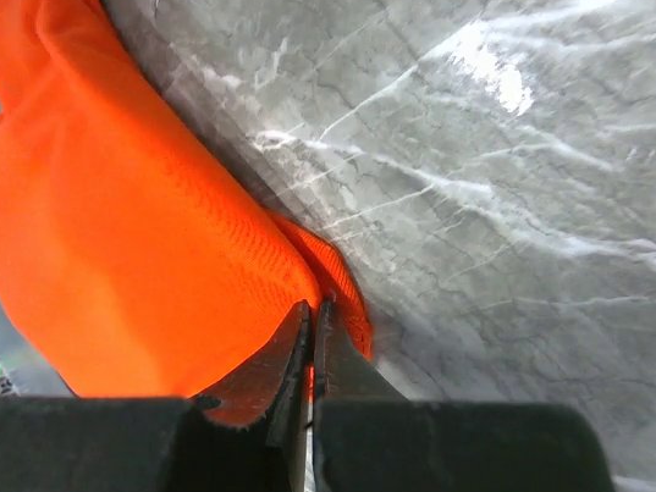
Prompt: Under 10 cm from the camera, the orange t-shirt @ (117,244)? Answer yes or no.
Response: No

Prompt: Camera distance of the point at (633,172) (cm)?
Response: Approximately 8.5 cm

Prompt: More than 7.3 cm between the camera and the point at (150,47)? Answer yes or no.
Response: Yes

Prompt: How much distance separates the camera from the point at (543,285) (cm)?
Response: Approximately 10.5 cm

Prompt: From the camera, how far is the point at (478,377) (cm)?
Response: Approximately 12.6 cm

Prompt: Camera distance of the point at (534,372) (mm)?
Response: Approximately 114 mm

